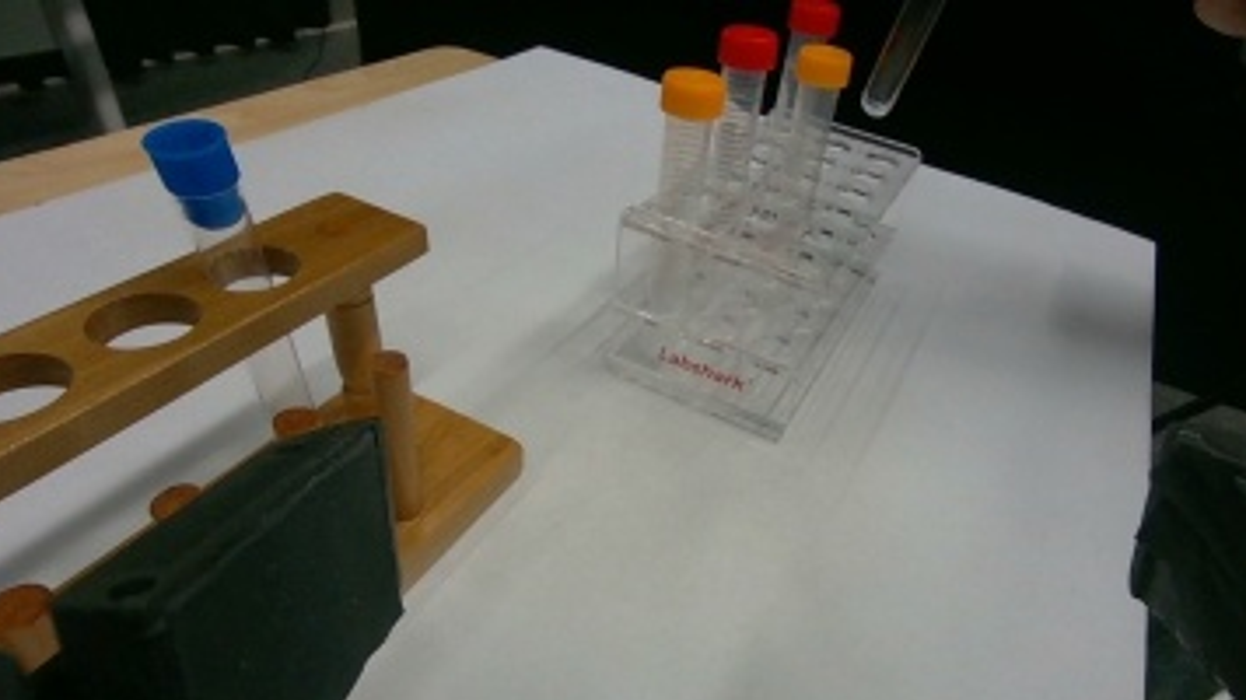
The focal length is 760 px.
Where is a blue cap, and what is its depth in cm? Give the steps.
Position in the image: (190, 152)
Opposite edges: (168, 187), (234, 154)
Size in the image = √((234 - 168)² + (187 - 154)²) = 74 px
Real size ≈ 1.5 cm
Distance from the camera = focal length · real size / size in the image = 760 · 1.5 / 74 = 15.4 cm
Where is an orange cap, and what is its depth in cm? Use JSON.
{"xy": [691, 82], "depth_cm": 24.6}
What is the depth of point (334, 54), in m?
2.246
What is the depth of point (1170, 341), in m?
1.153
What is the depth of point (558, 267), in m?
0.378
